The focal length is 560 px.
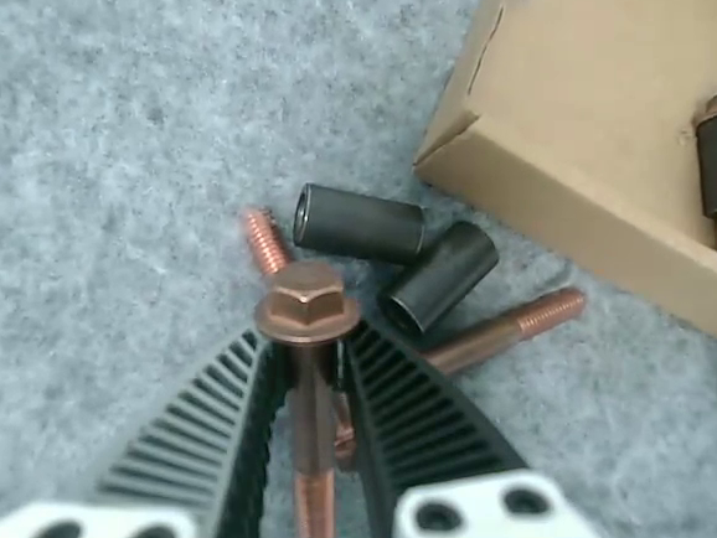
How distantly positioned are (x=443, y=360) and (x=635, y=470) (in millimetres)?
70

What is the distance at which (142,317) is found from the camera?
0.479 ft

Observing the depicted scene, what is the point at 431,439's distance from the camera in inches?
3.55

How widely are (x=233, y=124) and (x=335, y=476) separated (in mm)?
102

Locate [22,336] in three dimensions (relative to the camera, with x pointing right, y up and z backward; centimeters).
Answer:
(-8.3, -1.7, -13.9)

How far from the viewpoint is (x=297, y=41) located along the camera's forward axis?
0.174 m

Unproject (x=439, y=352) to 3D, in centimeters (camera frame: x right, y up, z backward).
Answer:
(2.2, -2.3, -15.4)

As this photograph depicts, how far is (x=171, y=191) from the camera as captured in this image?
15.6 centimetres

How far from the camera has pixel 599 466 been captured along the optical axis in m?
0.164

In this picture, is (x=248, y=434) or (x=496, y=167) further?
(x=496, y=167)

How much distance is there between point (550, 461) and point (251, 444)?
102 mm

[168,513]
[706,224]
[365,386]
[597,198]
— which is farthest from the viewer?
[706,224]

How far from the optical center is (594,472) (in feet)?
0.535

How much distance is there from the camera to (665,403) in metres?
0.174

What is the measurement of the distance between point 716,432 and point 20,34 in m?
0.238

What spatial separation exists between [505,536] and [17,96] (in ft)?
0.524

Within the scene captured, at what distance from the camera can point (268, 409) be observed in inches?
4.25

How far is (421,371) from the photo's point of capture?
105 mm

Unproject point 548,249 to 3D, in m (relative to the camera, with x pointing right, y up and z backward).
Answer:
(0.061, 0.006, -0.179)

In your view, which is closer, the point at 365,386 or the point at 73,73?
the point at 365,386

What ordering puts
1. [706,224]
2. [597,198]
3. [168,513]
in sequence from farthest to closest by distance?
[706,224], [597,198], [168,513]

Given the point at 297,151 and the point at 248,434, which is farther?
the point at 297,151

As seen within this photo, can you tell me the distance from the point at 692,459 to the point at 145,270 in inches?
6.73
